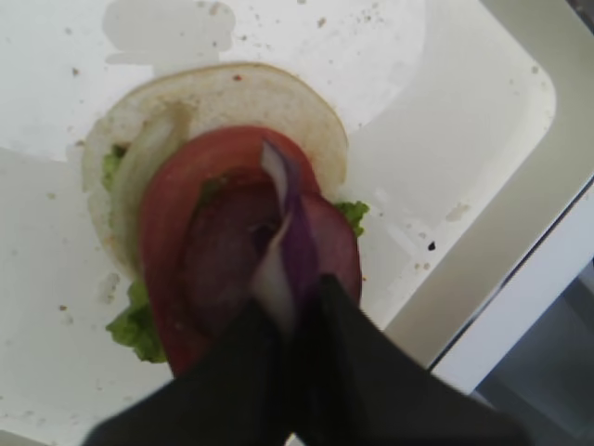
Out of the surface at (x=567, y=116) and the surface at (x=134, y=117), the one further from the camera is the surface at (x=567, y=116).
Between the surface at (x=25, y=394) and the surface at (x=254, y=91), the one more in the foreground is the surface at (x=254, y=91).
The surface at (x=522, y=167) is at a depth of 0.186 metres.
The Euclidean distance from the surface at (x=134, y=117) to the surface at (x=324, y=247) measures 0.069 metres.
